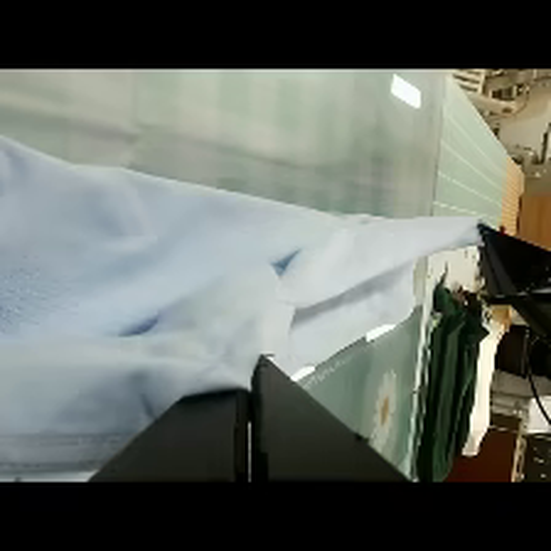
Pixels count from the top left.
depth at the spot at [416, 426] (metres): 1.01
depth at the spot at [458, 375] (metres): 1.14
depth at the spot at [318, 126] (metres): 0.49
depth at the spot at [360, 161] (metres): 0.59
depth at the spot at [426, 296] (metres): 0.97
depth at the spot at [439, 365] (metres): 1.06
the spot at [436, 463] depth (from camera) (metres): 1.06
